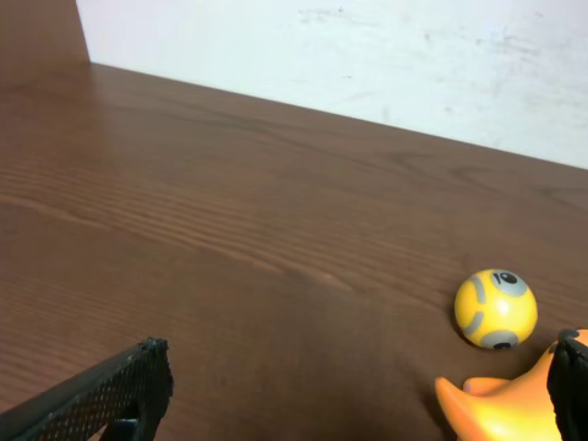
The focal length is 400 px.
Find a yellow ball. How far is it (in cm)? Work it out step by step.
Position in the image: (494, 299)
Edges: (455, 309), (535, 309)
Apparent span = 535 − 455 = 80 px
True span ≈ 5.6 cm
Distance = focal length × true span / apparent span = 400 × 5.6 / 80 = 28.0 cm
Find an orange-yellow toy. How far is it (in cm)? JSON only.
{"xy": [502, 409], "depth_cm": 20.2}
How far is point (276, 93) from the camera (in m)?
0.633
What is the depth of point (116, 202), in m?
0.382
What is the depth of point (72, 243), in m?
0.332
